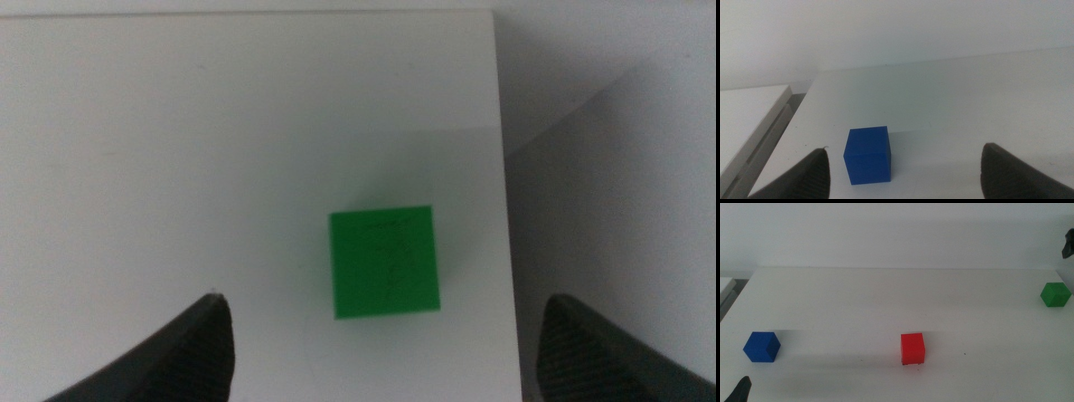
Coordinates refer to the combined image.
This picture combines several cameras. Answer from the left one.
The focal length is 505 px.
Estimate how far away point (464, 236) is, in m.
0.293
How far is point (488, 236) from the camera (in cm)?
29.4
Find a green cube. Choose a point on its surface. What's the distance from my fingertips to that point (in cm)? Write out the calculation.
Where the fingertips would meet: pixel (386, 334), depth ≈ 11.9 cm
Green cube: pixel (383, 263), depth ≈ 23.5 cm
Forward = object depth − fingertip depth = 23.5 − 11.9 = 11.6 cm
Right of the fingertips ≈ 0.5 cm
Down from the fingertips ≈ -0.2 cm
Total distance = √(forward² + right² + down²) = √(11.6² + 0.5² + (-0.2)²) = 11.6 cm
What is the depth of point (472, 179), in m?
0.298
